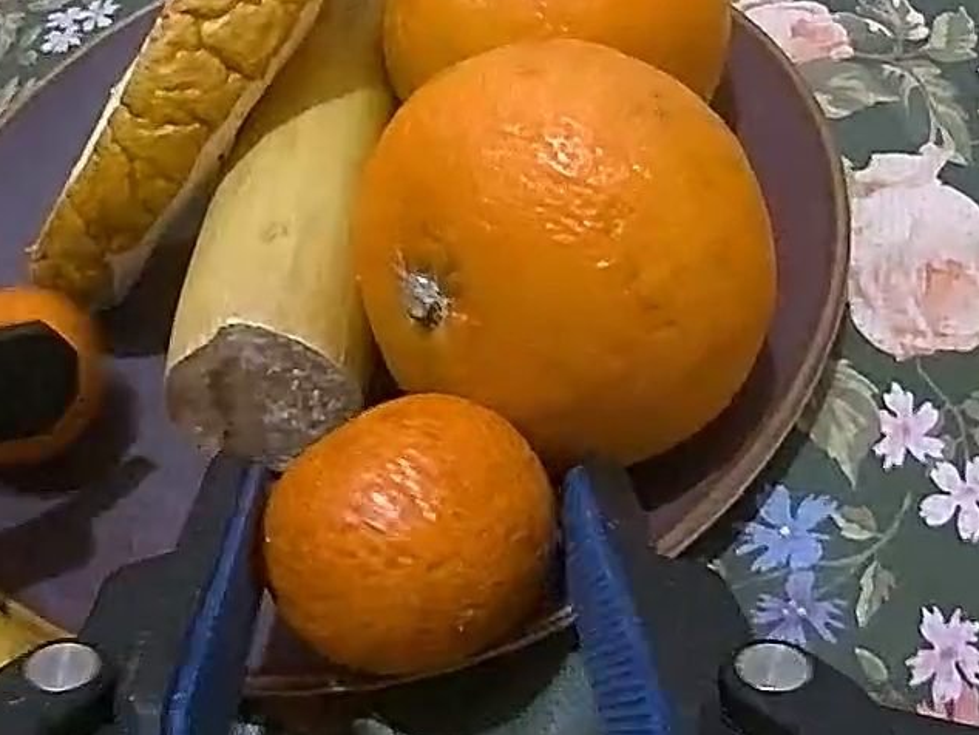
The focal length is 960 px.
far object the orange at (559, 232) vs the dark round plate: The dark round plate
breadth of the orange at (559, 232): 5.9 centimetres
